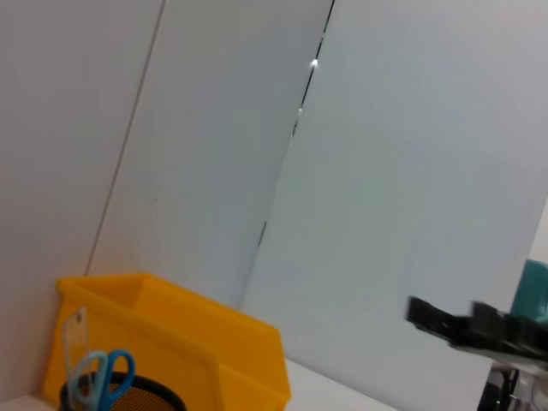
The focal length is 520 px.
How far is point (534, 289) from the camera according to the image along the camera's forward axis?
1.633m

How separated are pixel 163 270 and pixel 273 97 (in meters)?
0.310

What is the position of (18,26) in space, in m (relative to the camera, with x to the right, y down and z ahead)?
(-0.185, -0.134, 0.390)

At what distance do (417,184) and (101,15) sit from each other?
54.1 cm

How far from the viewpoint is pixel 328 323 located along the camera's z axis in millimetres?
861

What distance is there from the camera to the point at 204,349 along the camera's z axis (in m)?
0.441

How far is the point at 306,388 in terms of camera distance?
2.520 feet

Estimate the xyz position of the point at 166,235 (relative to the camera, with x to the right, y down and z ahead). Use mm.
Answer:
(-126, 34, 648)

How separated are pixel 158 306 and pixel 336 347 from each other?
35.9 centimetres

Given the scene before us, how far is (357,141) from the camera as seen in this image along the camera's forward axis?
0.859 meters

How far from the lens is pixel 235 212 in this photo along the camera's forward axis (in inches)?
31.48

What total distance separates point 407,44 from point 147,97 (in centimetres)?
47.7

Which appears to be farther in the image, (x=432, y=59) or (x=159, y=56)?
(x=432, y=59)

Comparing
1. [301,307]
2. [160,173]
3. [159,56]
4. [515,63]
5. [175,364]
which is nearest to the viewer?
[175,364]

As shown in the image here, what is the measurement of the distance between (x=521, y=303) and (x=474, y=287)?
0.998 metres

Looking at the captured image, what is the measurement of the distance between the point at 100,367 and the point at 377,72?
66.0 centimetres

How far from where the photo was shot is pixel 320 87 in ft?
2.907

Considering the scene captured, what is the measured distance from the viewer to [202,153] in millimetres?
663

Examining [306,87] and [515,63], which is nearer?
[515,63]

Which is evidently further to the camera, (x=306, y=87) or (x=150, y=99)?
(x=306, y=87)

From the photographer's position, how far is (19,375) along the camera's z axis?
49.8 centimetres

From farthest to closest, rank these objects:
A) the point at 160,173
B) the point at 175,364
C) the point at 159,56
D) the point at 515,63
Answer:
the point at 515,63 > the point at 160,173 > the point at 159,56 > the point at 175,364

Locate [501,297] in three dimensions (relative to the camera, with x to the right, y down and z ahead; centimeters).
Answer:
(34.0, 13.1, 76.7)
